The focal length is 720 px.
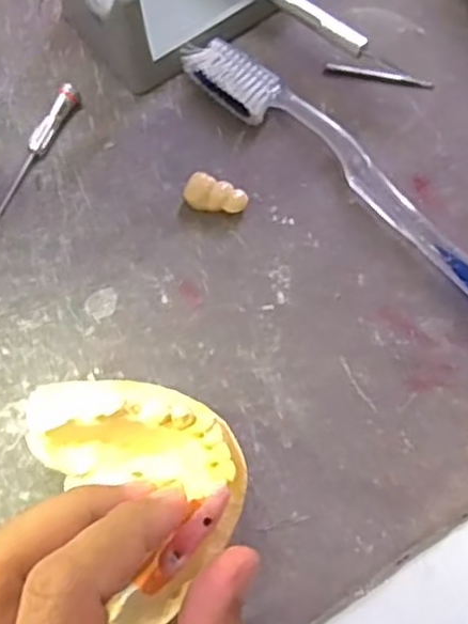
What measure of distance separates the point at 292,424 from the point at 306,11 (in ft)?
0.52

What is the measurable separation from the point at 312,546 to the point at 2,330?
126 millimetres

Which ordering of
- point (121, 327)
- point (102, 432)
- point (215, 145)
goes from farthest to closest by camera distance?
point (215, 145), point (121, 327), point (102, 432)

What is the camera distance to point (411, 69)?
29.1 cm

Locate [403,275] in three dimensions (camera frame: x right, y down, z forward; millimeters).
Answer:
(61, -13, 259)

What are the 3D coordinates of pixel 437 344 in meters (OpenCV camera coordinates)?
(0.071, 0.011, 0.250)

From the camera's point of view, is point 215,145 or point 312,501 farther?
point 215,145

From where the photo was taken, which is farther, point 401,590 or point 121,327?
point 121,327

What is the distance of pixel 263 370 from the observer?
0.25 meters

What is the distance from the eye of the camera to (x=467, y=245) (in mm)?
263

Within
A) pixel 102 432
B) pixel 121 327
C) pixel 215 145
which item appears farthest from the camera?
pixel 215 145

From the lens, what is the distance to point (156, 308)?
25.4 centimetres

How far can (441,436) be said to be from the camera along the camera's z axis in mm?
239

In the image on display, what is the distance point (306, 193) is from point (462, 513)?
0.408ft

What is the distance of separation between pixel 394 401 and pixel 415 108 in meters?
0.12

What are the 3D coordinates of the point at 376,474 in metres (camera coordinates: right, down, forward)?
(0.046, 0.053, 0.235)

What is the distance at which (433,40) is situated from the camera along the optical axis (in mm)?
295

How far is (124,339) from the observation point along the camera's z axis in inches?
9.86

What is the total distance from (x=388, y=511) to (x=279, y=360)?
60 mm

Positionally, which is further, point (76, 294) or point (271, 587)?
point (76, 294)

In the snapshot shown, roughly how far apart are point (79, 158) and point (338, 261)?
0.341 ft

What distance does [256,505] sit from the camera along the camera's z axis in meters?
0.23

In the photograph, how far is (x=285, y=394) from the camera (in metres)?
0.24
